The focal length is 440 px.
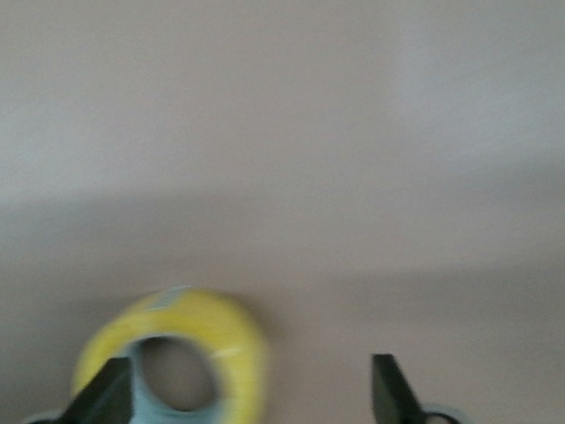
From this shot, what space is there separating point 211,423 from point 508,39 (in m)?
0.319

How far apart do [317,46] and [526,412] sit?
0.974 feet

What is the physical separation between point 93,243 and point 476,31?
303mm

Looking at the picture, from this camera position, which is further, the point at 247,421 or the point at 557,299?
the point at 557,299

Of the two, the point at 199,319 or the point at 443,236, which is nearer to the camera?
the point at 199,319

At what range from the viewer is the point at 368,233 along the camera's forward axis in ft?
1.006

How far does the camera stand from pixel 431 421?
0.356 feet

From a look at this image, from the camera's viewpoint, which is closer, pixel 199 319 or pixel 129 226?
pixel 199 319

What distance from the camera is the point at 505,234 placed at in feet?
0.996

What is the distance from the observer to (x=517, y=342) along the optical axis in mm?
310

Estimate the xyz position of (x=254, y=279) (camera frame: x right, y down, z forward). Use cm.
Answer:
(-2.0, 4.8, 31.2)

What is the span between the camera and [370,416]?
1.040 ft

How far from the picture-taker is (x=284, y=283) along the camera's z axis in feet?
1.022

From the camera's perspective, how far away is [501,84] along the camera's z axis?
29.5 cm

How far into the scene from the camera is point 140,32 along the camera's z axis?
0.986 ft

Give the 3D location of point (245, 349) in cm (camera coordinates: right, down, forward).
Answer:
(-2.3, 8.7, 28.0)

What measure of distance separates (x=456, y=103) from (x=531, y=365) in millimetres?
192

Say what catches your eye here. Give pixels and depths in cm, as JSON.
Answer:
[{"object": "tape", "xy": [240, 369], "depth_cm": 27.0}]
